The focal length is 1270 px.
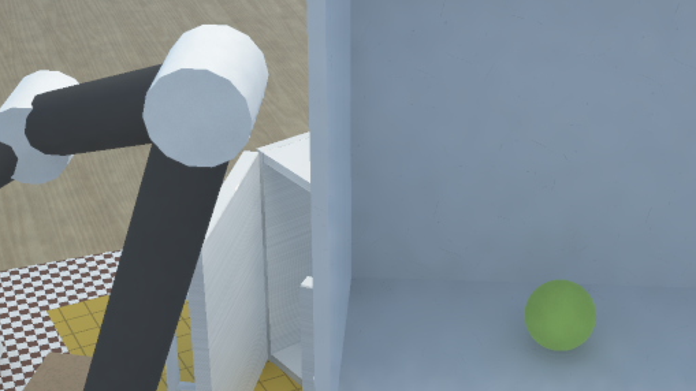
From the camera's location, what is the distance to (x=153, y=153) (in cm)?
71.3

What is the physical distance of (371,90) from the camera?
0.771 meters

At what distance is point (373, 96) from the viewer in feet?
2.536

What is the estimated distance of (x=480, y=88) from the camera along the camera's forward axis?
2.512 ft

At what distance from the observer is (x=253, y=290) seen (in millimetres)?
1153

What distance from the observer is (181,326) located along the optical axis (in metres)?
1.287

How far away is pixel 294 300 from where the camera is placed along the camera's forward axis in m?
1.218

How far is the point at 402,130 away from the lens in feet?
2.567
